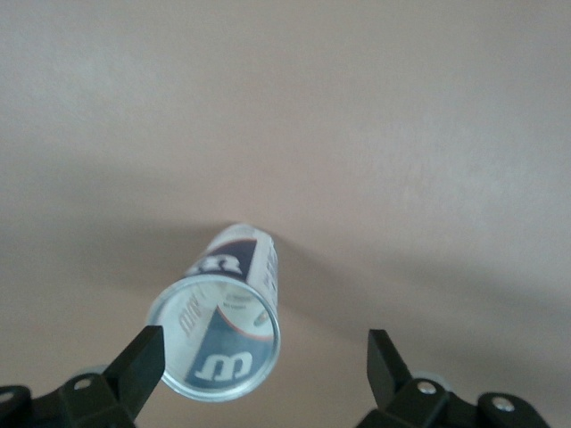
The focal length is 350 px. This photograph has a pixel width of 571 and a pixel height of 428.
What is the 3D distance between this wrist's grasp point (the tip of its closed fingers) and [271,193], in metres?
0.242

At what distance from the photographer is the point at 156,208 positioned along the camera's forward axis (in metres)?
0.387

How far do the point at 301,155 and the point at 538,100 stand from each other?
0.897 feet

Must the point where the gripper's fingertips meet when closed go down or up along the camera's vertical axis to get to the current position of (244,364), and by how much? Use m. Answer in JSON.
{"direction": "down", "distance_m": 0.036}

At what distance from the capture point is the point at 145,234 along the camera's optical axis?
0.390 m

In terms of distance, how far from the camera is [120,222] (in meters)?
0.387

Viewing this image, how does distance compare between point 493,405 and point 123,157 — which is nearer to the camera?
point 493,405

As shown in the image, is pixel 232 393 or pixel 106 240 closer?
pixel 232 393

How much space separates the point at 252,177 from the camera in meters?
0.386

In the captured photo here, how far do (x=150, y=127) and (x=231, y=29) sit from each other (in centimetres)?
13.5

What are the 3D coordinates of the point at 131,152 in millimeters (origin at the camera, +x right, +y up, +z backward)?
(-172, 72, -378)

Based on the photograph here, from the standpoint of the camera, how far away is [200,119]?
375 millimetres

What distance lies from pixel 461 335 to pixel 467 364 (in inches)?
1.53

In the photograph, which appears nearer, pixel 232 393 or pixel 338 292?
pixel 232 393

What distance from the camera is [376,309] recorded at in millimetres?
411

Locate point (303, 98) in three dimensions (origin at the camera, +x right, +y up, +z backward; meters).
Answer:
(0.017, 0.130, -0.376)

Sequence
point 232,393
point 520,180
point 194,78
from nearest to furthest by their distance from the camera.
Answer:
point 232,393
point 194,78
point 520,180

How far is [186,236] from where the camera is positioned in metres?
0.392

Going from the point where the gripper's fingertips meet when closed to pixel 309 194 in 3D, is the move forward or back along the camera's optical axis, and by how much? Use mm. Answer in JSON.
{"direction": "forward", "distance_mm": 226}

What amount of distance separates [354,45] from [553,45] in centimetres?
21.9

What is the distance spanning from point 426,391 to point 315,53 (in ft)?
1.155

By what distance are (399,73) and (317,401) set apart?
398 mm

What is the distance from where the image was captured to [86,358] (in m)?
0.407

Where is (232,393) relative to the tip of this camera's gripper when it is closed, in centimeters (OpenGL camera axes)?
(-2.4, -4.6, -4.8)

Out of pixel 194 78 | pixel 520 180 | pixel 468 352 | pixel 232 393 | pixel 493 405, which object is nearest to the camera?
pixel 493 405

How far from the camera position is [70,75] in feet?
1.197

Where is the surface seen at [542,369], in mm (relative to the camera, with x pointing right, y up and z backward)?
(317, -190, -429)
